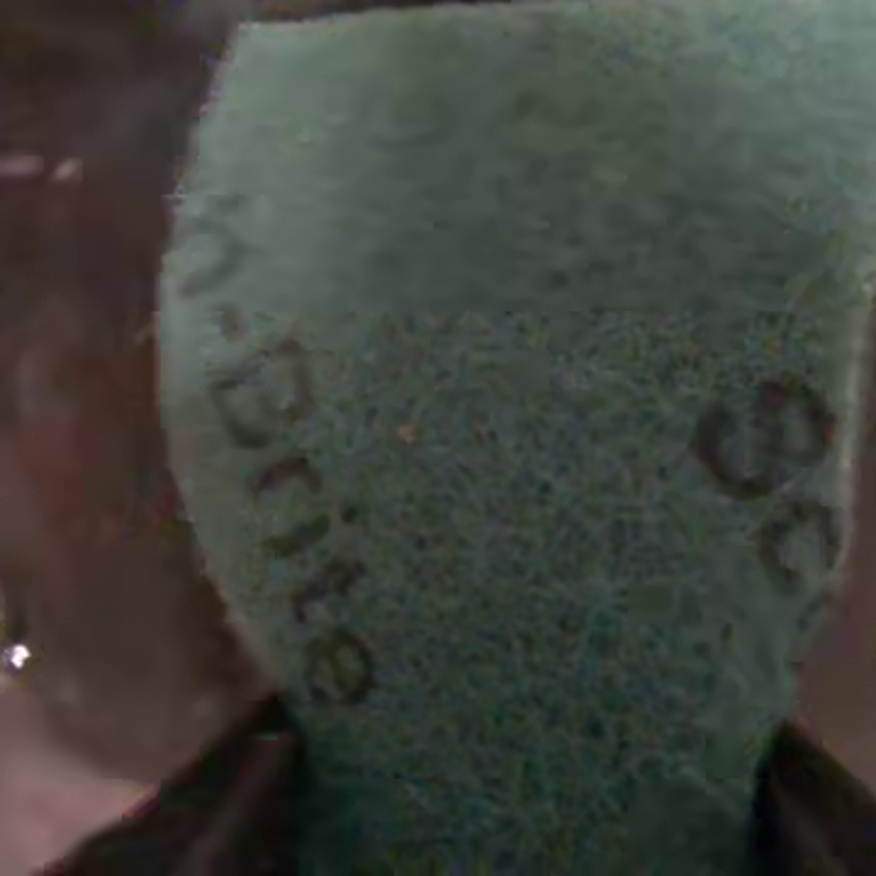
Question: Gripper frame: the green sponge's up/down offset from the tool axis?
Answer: About 2.3 inches up.

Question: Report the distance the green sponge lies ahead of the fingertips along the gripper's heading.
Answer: About 0.4 inches, forward only.

